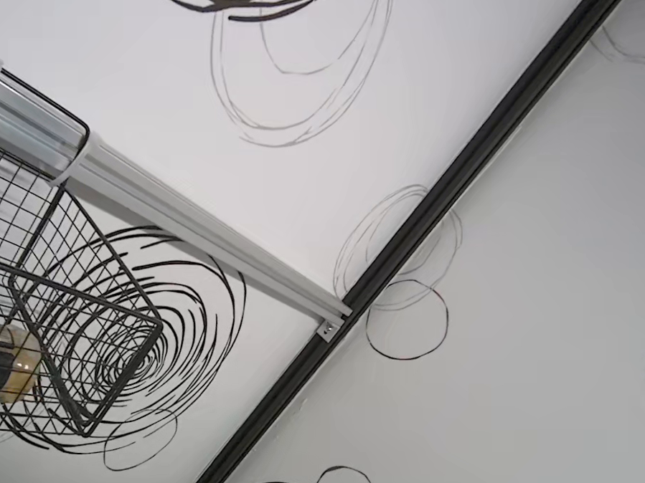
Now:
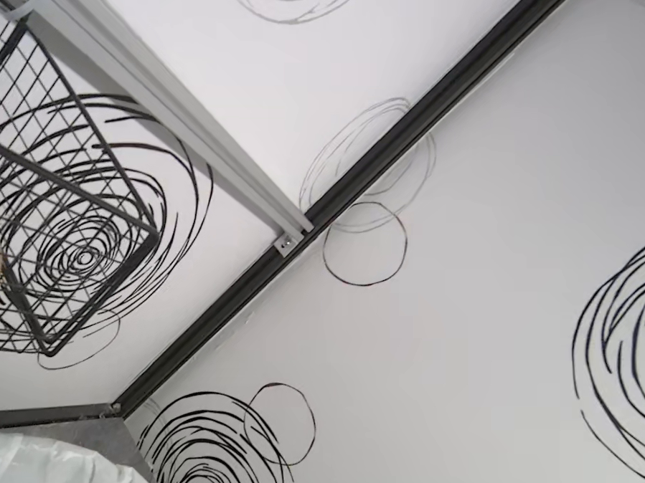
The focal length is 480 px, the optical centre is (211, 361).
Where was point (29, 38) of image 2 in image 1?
[66, 196]
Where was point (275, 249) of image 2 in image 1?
[318, 336]
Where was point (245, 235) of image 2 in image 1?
[286, 327]
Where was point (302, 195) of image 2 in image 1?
[336, 283]
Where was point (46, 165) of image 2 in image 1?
[92, 291]
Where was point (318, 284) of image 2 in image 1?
[366, 364]
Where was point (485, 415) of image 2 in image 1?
[566, 479]
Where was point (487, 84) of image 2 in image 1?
[500, 157]
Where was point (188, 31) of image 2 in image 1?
[200, 167]
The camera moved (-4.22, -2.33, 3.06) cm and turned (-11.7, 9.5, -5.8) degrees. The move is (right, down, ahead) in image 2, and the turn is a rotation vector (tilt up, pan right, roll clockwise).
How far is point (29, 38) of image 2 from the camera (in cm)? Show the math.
Same point in image 1: (66, 196)
Lens distortion: small, but non-square pixels can throw off triangulation
Depth ≈ 30.9 cm
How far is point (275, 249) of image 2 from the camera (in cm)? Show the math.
Same point in image 1: (318, 336)
Lens distortion: small, but non-square pixels can throw off triangulation
Depth ≈ 73.4 cm
